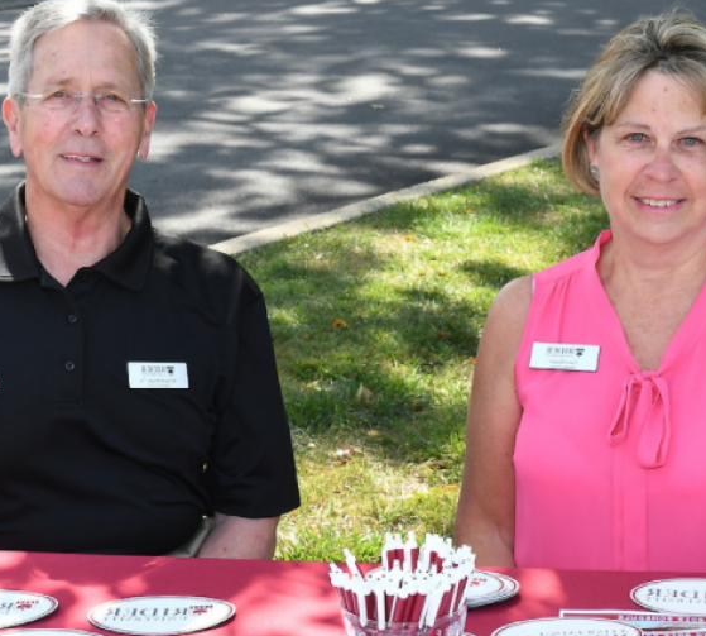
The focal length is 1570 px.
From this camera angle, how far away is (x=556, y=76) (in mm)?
11927

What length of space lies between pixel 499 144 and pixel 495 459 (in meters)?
6.79

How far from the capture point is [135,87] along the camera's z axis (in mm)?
3378

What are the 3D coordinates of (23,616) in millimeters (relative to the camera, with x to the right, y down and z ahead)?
(-508, 459, 2432)

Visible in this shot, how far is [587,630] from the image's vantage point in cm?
237

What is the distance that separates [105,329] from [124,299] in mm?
80

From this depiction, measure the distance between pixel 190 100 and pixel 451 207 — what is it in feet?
11.7

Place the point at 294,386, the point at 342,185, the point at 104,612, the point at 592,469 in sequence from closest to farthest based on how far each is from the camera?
the point at 104,612, the point at 592,469, the point at 294,386, the point at 342,185

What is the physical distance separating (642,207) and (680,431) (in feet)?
1.55

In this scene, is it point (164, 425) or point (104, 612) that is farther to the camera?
point (164, 425)

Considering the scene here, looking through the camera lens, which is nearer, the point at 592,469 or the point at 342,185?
the point at 592,469

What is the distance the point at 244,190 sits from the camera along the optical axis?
886 centimetres

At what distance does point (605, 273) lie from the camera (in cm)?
334

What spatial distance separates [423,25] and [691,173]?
11.2m

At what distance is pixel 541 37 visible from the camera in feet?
44.3

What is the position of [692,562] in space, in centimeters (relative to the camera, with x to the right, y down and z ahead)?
(66, 47, 306)

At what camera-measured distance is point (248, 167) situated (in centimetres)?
936

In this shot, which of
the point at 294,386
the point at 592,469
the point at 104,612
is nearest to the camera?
the point at 104,612

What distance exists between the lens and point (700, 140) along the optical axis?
3.19 m

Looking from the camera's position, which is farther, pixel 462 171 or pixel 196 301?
pixel 462 171

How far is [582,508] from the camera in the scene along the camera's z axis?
3115 millimetres

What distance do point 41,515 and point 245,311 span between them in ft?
1.94

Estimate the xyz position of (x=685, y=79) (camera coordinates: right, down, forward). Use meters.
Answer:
(0.67, -0.48, 3.17)
